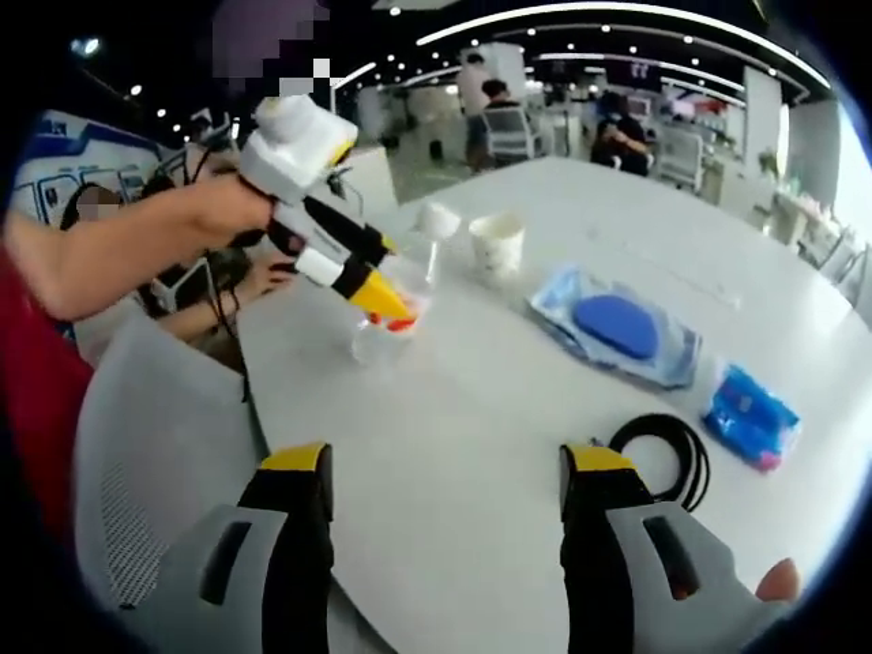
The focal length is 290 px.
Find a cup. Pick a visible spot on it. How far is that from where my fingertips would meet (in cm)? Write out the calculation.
Where the fingertips would meet: pixel (465, 439), depth ~ 12.8 cm
Cup: pixel (492, 255), depth ~ 34.4 cm
Forward = object depth - fingertip depth = 34.4 - 12.8 = 21.6 cm
Right of the fingertips ~ 5.1 cm
Down from the fingertips ~ -13.6 cm
Total distance = sqrt(forward**2 + right**2 + down**2) = sqrt(21.6**2 + 5.1**2 + (-13.6)**2) = 26.0 cm
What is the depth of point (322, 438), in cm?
25.3
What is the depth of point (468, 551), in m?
0.163
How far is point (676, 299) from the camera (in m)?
0.311
